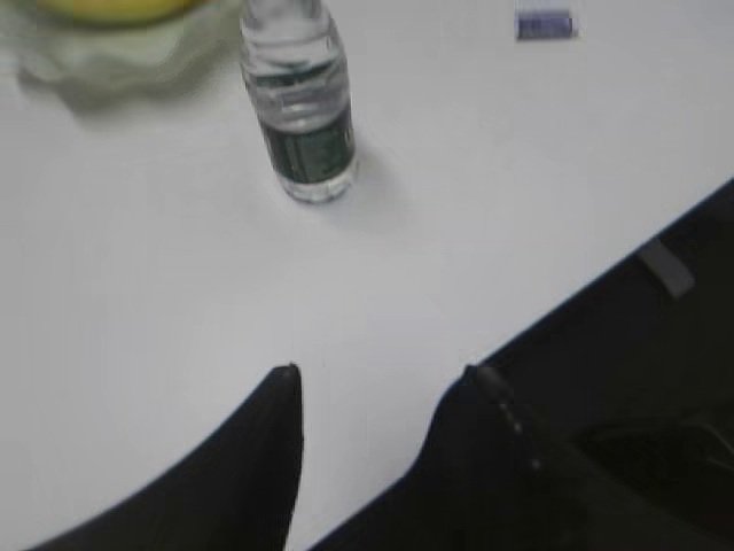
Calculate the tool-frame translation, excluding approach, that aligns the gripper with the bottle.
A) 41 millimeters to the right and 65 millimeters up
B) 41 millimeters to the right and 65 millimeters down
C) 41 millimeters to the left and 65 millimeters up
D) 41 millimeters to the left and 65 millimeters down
C
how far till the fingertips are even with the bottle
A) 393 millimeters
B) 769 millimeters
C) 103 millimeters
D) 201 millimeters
D
